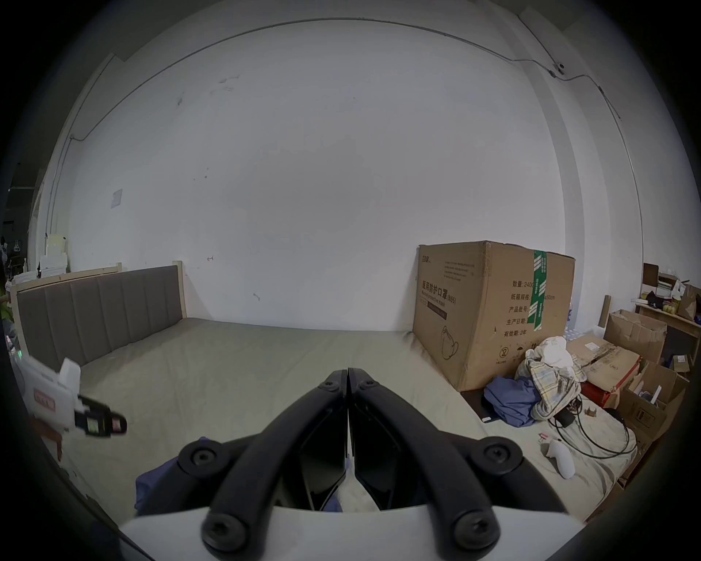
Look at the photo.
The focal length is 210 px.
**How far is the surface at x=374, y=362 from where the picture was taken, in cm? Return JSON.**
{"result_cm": 79.6}

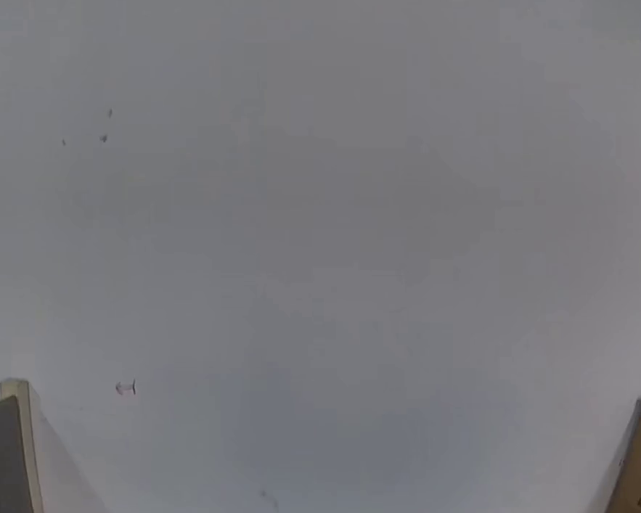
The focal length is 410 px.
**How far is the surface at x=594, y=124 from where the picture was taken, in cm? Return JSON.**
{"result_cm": 85.0}

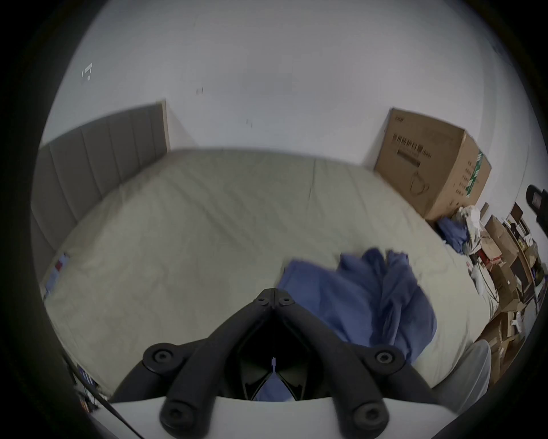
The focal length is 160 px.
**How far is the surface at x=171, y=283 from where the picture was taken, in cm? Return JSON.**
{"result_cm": 25.4}

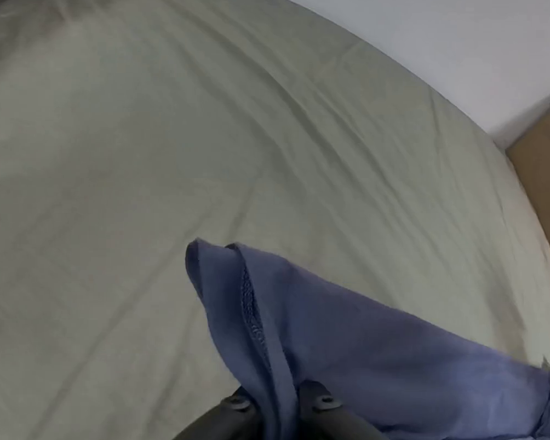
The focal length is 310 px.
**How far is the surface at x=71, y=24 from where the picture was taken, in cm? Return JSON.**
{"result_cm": 33.1}

